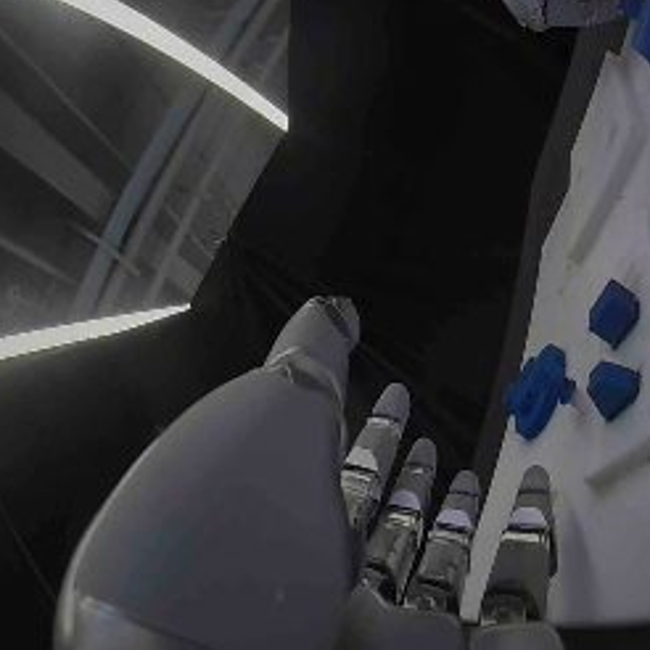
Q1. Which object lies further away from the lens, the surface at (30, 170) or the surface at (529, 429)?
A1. The surface at (30, 170)

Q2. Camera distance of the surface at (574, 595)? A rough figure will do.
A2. 0.1 m

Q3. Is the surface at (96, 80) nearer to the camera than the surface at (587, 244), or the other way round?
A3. The surface at (587, 244)

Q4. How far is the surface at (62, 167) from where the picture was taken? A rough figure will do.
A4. 1.9 m

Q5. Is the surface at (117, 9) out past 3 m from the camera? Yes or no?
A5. No

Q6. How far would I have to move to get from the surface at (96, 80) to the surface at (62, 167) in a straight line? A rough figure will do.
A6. 0.5 m

